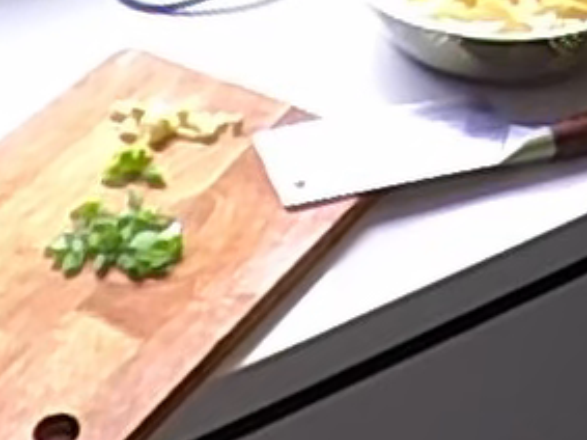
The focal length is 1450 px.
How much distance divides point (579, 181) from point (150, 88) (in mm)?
314

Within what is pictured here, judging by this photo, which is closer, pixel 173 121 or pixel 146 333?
pixel 146 333

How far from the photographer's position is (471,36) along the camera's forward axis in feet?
3.243

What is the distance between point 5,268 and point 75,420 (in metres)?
0.137

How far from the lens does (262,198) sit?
0.942 metres

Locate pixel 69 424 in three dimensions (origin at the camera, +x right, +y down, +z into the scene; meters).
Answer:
(-0.121, 0.111, 0.811)

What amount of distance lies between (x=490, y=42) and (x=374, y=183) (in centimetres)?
13.3

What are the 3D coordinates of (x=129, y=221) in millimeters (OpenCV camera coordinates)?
(-103, 0, 927)

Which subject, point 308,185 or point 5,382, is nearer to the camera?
point 5,382

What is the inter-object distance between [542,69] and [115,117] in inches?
11.82

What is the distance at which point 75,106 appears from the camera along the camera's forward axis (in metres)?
1.036

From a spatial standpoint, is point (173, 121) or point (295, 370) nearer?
point (295, 370)

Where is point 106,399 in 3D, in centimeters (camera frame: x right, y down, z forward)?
(-10.3, 9.9, 82.2)

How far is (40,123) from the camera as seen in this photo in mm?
1020

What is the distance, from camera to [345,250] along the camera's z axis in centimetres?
91.6

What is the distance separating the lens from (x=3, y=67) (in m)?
1.160

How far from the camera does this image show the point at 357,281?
0.900 meters

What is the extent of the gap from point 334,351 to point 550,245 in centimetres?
16.5

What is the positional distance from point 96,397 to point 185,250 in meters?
0.124

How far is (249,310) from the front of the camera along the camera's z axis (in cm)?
86.8

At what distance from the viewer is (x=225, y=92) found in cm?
102.2
